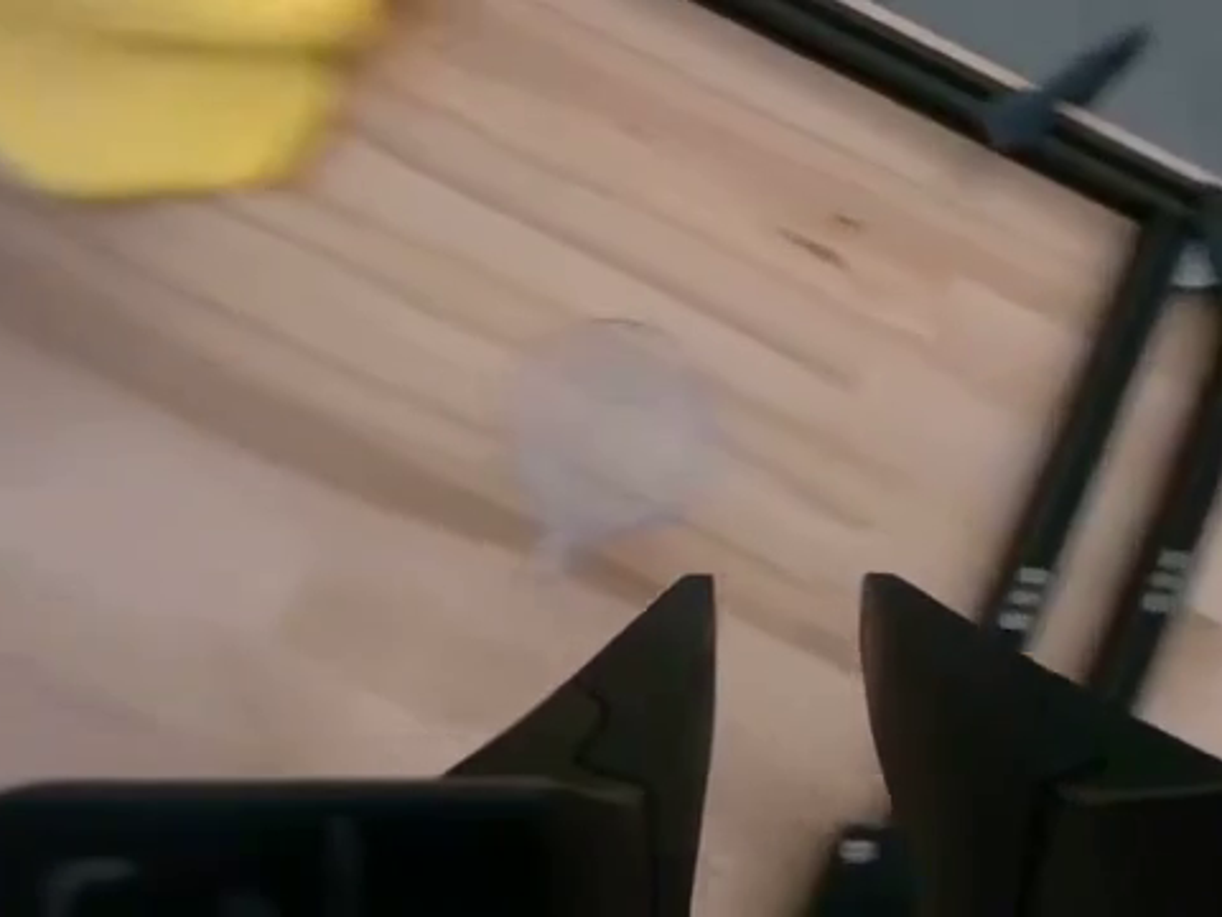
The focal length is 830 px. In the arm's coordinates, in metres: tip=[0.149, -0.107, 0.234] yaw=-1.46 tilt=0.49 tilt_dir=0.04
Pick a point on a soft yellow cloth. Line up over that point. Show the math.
Soft yellow cloth: pixel (131, 98)
Going straight down, the gripper lands at: (726, 583)
Gap right in the picture ≈ -0.256 m
Gap up in the picture ≈ 0.206 m
Picture right, in the arm's axes = (cos(yaw), sin(yaw)) = (cos(-1.46), sin(-1.46)) = (0.111, -0.994)
Picture up, in the arm's axes = (-sin(yaw), cos(yaw)) = (0.994, 0.111)
Move = gap right × picture right + gap up × picture up = -0.256 × (0.111, -0.994) + 0.206 × (0.994, 0.111) = (0.176, 0.277) m
New position = tip + move = (0.149, -0.107) + (0.176, 0.277) = (0.325, 0.170) m
Length of the move = √(0.176² + 0.277²) = 0.328 m
Lined up already (within 0.02 m)? 0.328 ≥ 0.02, so no
